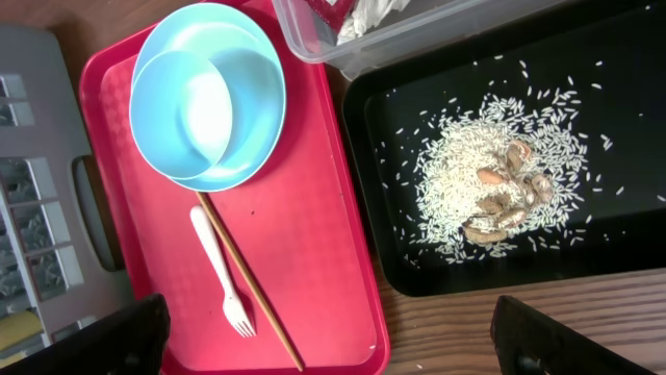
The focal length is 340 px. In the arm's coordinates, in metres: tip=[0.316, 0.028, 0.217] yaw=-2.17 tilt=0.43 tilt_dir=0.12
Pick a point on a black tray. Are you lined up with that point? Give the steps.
Black tray: pixel (593, 30)
Spot straight below the gripper: (401, 199)
Gap right in the picture ≈ 0.136 m
Gap up in the picture ≈ 0.134 m
Picture right, in the arm's axes = (cos(yaw), sin(yaw)) = (cos(-2.17), sin(-2.17)) = (-0.564, -0.826)
Picture up, in the arm's axes = (-sin(yaw), cos(yaw)) = (0.826, -0.564)
Move = gap right × picture right + gap up × picture up = 0.136 × (-0.564, -0.826) + 0.134 × (0.826, -0.564) = (0.034, -0.188) m
Goal = tip + move = (0.316, 0.028) + (0.034, -0.188) = (0.350, -0.160) m
Distance to move = √(0.034² + (-0.188)²) = 0.191 m
Lined up (within 0.02 m)? 0.191 ≥ 0.02, so no
